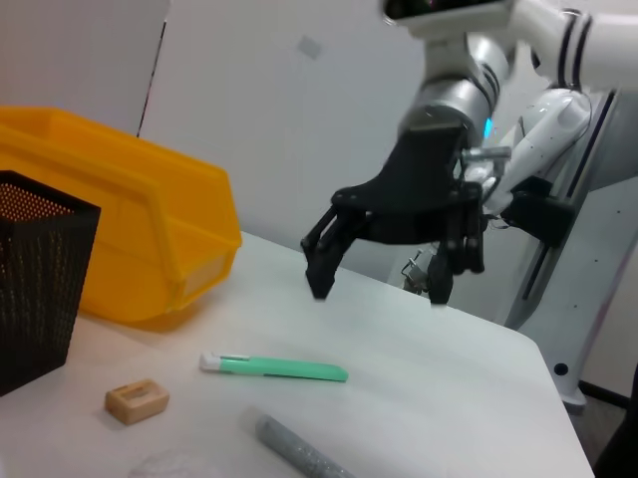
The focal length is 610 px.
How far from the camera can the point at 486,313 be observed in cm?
256.6

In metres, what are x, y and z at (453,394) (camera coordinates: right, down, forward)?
(0.124, 0.136, 0.539)

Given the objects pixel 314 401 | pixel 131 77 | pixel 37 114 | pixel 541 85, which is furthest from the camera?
pixel 541 85

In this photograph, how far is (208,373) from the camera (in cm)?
44.4

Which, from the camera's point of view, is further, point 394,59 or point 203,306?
point 394,59

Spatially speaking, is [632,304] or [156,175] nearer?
[156,175]

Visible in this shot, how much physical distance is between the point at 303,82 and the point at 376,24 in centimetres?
11.9

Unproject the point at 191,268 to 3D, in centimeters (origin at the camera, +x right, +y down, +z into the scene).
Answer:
(-9.2, 2.1, 46.5)

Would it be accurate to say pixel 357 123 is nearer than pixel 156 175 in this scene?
No

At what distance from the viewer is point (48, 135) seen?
57.8 centimetres

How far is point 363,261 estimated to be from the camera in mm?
860

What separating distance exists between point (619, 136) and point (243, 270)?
5.047 ft

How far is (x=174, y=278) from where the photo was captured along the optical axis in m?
0.44

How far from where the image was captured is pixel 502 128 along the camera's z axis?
2.52 meters

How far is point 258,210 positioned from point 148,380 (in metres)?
0.49

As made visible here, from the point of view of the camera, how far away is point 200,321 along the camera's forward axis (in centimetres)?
52.6

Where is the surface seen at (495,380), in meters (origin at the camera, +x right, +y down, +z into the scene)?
(0.181, 0.138, 0.604)

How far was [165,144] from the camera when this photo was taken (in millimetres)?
861

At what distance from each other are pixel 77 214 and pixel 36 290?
48 mm

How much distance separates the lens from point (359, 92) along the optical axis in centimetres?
81.4

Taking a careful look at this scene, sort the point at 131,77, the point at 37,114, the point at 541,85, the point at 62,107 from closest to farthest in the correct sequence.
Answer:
the point at 37,114
the point at 62,107
the point at 131,77
the point at 541,85

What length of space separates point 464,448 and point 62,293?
30.3cm

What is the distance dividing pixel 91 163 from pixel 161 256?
8.3 centimetres
